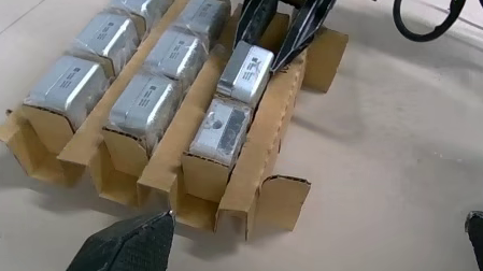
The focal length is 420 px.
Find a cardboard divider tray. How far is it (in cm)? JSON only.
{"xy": [264, 156], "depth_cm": 23.5}
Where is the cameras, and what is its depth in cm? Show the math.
Position in the image: (156, 70)
Opposite edges: (157, 43), (200, 68)
Span in pixels = √((200 - 157)² + (68 - 43)²) = 50 px
Physical span ≈ 2.9 cm
Distance = focal length × physical span / span in pixels = 420 × 2.9 / 50 = 24.4 cm
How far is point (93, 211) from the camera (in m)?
0.239
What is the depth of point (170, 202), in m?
0.226
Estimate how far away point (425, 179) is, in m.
0.300
